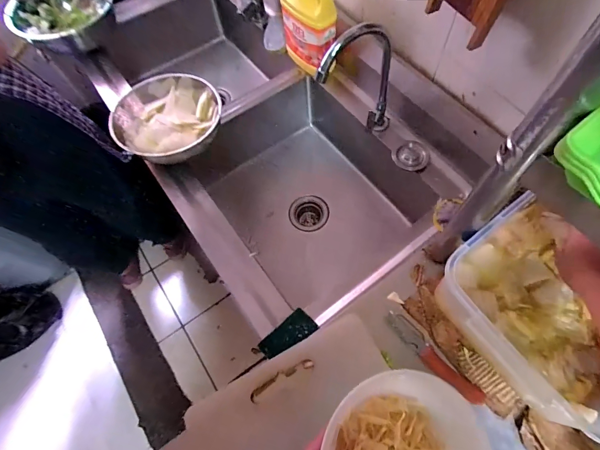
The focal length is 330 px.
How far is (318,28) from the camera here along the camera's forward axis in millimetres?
768

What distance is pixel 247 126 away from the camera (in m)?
0.944

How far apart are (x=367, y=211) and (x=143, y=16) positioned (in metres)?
0.969

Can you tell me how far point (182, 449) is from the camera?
0.449 meters

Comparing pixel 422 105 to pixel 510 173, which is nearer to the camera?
pixel 510 173

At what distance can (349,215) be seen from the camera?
0.948 meters

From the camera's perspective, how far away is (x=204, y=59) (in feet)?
4.241

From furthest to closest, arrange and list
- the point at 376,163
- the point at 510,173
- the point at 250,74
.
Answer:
the point at 250,74 → the point at 376,163 → the point at 510,173

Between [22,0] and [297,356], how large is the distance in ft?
4.128

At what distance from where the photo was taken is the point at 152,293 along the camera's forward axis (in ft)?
4.830

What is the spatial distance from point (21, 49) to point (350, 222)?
1.122m

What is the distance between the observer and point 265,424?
47.6cm

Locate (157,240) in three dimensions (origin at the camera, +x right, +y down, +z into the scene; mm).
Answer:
(-663, 72, 1620)

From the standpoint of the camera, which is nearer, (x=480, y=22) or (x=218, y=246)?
(x=480, y=22)

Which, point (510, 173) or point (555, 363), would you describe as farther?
point (555, 363)

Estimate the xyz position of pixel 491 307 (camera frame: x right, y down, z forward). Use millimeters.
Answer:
(275, 119, 464)

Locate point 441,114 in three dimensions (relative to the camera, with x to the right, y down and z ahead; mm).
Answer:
(315, -245, 718)

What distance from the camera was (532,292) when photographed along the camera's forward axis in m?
0.471

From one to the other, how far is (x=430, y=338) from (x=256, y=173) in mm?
669

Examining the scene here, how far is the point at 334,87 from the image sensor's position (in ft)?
2.930

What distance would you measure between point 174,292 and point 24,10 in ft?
3.498

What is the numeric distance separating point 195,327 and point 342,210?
0.901 meters

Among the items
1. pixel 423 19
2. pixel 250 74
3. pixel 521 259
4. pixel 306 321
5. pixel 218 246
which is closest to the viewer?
pixel 521 259
